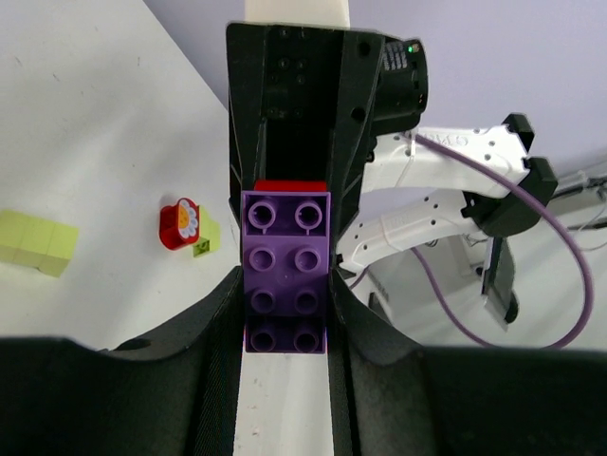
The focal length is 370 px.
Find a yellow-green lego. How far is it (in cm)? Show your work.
Pixel: (39, 242)
Edge pixels: (27, 265), (40, 218)
Size in pixels = √((40 - 27)² + (265 - 218)²) = 49 px
Actual size ≈ 4.3 cm
Distance from the camera = focal length × actual size / size in pixels = 370 × 4.3 / 49 = 32.5 cm
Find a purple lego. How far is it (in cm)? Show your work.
Pixel: (285, 225)
Edge pixels: (283, 351), (286, 193)
Size in pixels = √((286 - 283)² + (351 - 193)²) = 158 px
Actual size ≈ 5.7 cm
Distance from the camera = focal length × actual size / size in pixels = 370 × 5.7 / 158 = 13.3 cm
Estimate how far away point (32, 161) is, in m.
0.358
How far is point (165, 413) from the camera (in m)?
0.061
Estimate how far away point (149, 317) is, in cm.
41.6
